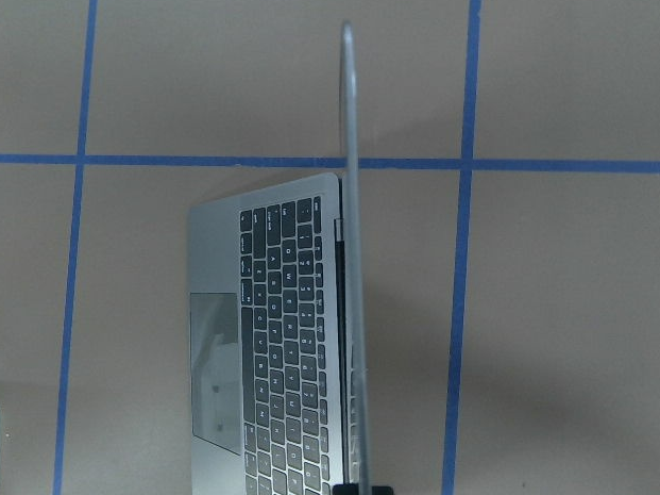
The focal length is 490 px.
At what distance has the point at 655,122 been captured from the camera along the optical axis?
399mm

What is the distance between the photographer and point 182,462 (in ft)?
1.580

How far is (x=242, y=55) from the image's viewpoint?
0.492 m

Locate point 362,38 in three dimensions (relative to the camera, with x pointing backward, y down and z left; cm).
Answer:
(-46.2, -19.5, -3.1)

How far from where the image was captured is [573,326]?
40.5 cm

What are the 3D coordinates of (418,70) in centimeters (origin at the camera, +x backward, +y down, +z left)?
(-44.8, -16.0, -8.0)

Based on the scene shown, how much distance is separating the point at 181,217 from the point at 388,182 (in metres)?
0.211

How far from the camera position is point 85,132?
0.532m

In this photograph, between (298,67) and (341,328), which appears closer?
(341,328)

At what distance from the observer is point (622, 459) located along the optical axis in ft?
1.284

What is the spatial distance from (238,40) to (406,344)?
33.7 cm

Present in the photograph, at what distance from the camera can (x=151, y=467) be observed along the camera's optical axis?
0.489 metres

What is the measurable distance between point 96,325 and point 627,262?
0.503 meters

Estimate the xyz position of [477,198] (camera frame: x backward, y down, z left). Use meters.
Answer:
(-0.429, -0.042, -0.128)

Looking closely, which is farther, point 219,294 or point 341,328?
point 219,294

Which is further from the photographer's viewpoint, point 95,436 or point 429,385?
point 95,436

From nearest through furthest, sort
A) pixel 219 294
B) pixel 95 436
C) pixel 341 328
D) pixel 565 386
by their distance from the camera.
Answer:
pixel 341 328, pixel 565 386, pixel 219 294, pixel 95 436

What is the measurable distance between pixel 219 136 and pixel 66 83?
19.9 cm

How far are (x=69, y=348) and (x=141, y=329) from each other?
9.0cm

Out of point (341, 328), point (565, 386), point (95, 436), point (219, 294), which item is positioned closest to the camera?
point (341, 328)

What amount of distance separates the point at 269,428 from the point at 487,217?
256 millimetres

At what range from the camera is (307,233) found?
0.384 meters

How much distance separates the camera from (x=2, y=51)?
0.565m
